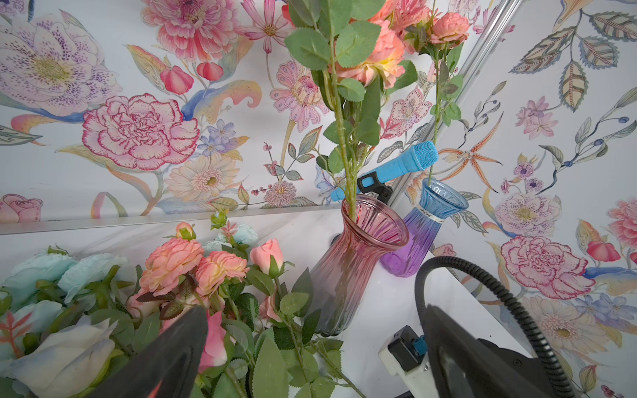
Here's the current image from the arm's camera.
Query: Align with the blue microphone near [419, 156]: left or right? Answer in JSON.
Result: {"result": "right"}
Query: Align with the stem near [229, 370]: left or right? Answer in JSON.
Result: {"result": "left"}
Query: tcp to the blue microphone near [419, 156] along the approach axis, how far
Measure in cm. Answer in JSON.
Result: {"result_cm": 32.3}
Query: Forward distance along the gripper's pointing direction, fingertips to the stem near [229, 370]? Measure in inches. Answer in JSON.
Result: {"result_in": 2.9}
